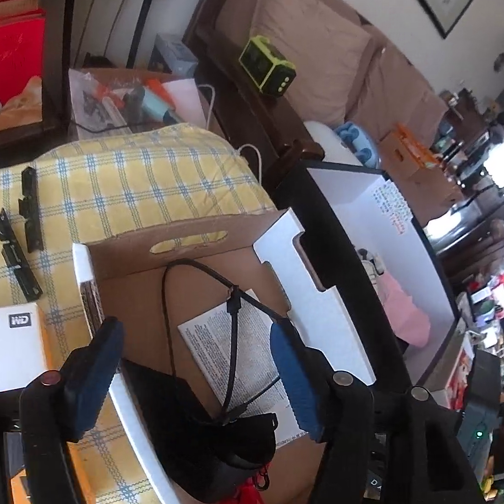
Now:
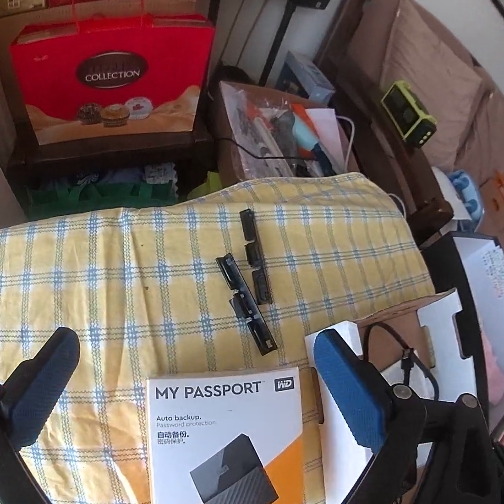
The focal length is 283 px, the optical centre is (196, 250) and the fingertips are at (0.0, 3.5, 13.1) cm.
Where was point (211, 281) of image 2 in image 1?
out of view
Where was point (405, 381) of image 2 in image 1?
[233, 327]
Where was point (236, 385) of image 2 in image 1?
out of view
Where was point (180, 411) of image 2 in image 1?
out of view
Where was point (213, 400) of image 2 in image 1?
out of view
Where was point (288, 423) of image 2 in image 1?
[27, 362]
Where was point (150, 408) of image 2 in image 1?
out of view
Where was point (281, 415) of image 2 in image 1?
[18, 353]
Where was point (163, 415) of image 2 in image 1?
out of view
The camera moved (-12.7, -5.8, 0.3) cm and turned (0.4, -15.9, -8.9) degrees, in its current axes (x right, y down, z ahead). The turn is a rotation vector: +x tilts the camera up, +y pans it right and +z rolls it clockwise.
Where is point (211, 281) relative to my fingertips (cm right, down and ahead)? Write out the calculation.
Match in image 1: out of view, so can't triangulate
Estimated depth ≈ 23.1 cm
Right of the camera = (x - centre x) * depth / focal length = (211 - 196) * 23.1 / 283 = 1.2 cm
Down from the camera = (y - centre y) * depth / focal length = (281 - 250) * 23.1 / 283 = 2.5 cm
From the fingertips = (right, down, depth) - fingertips = (1.2, 2.5, 23.1) - (0.0, 3.5, 13.1) = (1.2, -1.0, 10.0) cm
Between the fingers? no
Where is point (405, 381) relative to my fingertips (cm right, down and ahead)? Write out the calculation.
Match in image 1: (233, 327)
Lens distortion: too large to triangulate
Estimated depth ≈ 20.0 cm
Right of the camera ≈ 20.7 cm
Down from the camera ≈ 13.0 cm
From the fingertips = (right, down, depth) - fingertips = (20.7, 13.0, 20.0) - (0.0, 3.5, 13.1) = (20.7, 9.5, 6.9) cm
Between the fingers? no
